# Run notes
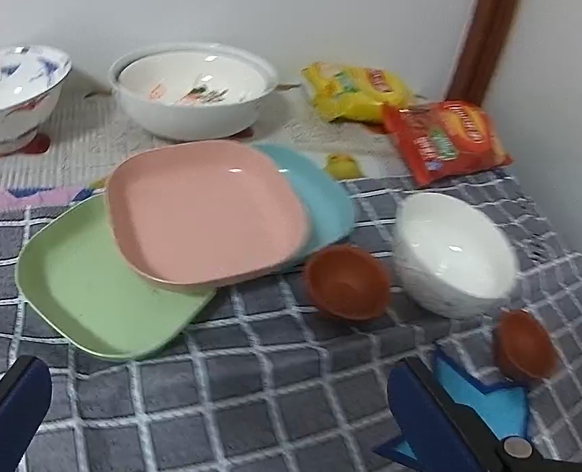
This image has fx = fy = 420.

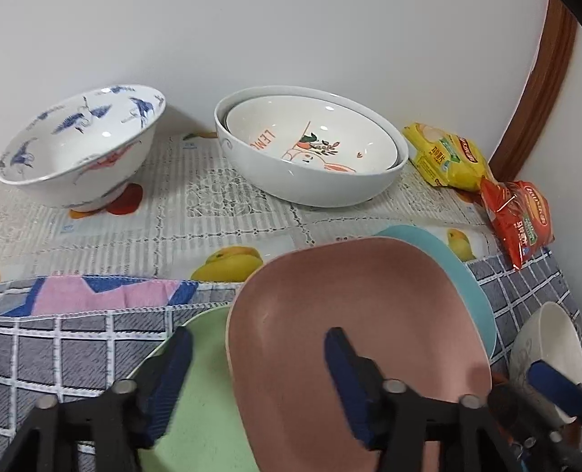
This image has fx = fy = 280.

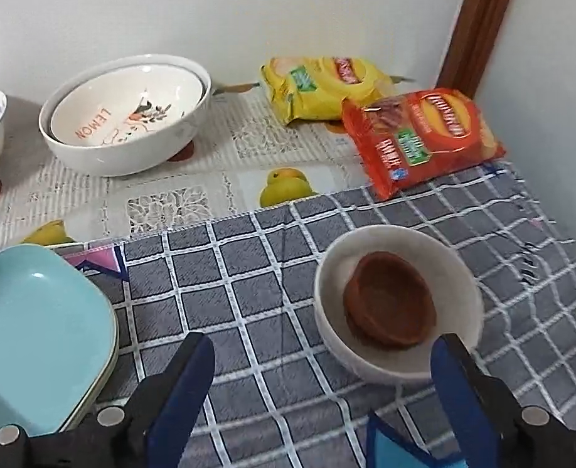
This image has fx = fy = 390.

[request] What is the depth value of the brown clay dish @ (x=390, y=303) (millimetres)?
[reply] 264
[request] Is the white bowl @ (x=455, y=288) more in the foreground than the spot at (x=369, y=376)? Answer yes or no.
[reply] No.
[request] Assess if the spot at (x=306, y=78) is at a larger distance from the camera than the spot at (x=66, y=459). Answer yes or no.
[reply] Yes.
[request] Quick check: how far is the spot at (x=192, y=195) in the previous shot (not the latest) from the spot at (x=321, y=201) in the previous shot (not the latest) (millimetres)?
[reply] 121
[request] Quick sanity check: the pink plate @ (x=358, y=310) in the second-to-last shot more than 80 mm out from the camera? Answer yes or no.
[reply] Yes.
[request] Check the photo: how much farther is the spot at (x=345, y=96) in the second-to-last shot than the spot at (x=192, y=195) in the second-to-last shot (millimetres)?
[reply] 107
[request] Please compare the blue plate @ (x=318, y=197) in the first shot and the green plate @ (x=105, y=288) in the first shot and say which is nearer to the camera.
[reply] green plate
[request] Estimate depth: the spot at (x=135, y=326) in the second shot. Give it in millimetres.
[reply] 151
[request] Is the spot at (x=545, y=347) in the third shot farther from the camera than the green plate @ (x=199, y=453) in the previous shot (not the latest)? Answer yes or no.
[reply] Yes.
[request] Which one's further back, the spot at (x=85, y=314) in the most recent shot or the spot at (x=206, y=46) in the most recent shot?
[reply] spot at (x=206, y=46) in the most recent shot
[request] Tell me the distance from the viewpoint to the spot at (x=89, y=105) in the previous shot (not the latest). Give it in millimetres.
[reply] 237
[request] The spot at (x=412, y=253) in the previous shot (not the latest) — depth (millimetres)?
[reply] 157
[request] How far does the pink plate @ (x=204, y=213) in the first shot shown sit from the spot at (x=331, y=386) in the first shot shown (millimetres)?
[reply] 165
